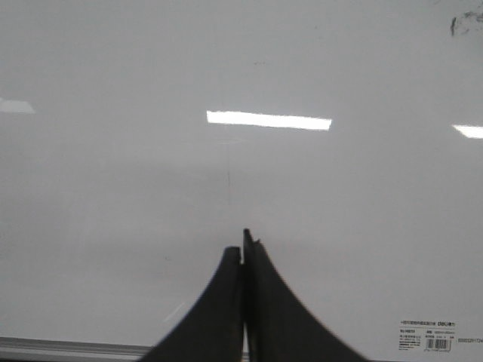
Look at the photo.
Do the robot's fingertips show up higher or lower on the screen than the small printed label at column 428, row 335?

The robot's fingertips are higher in the picture.

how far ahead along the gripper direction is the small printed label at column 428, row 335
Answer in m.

Along the tool axis, the small printed label at column 428, row 335 sits beyond the tool tip by 0.158 m.

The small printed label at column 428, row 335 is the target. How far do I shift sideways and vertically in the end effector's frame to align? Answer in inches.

The sideways and vertical offset from the gripper's axis to the small printed label at column 428, row 335 is 6.3 in to the right and 6.9 in down.

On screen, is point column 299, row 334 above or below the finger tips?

Point column 299, row 334 appears below the finger tips in the image.

